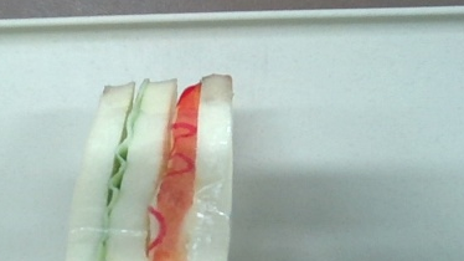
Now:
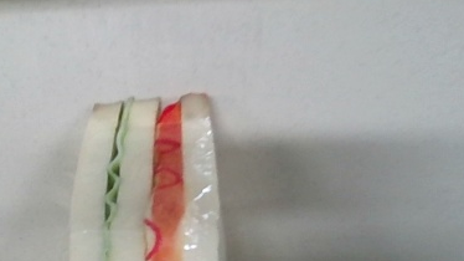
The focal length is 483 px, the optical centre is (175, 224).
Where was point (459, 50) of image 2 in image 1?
[424, 81]
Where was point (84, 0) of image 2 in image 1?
[126, 34]
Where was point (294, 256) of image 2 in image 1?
[291, 247]
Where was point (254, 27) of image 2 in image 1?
[261, 59]
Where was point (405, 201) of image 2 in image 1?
[382, 203]
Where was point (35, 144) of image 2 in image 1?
[79, 149]
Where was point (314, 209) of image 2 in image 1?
[307, 207]
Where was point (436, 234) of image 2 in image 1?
[407, 230]
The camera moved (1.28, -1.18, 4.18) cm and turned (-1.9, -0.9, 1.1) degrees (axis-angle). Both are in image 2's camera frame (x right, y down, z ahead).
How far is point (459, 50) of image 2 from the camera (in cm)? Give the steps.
Same point in image 1: (424, 81)
Lens distortion: small
With the camera's turn undone = (424, 81) rotated by (1.9, 0.9, -1.1) degrees = (433, 57)
Parallax in x = 433 − 459 = -26 px
Pixels from centre = 433 − 175 = 258 px
Depth = (focal length × move right − pixels from centre × move ahead) / parallax = (483 × 1.28 − 258 × 4.18) / (-26) = (618.24 − 1078.44) / (-26) = -460.2 / (-26) = 17.7 cm
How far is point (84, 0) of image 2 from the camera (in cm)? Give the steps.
Same point in image 1: (126, 34)
Lens distortion: small
With the camera's turn undone = (126, 34) rotated by (1.9, 0.9, -1.1) degrees = (129, 16)
Parallax in x = 129 − 84 = 45 px
Pixels from centre = 129 − 175 = -46 px
Depth = (focal length × move right − pixels from centre × move ahead) / parallax = (483 × 1.28 − (-46) × 4.18) / 45 = (618.24 − (-192.28)) / 45 = 810.52 / 45 = 18.0 cm
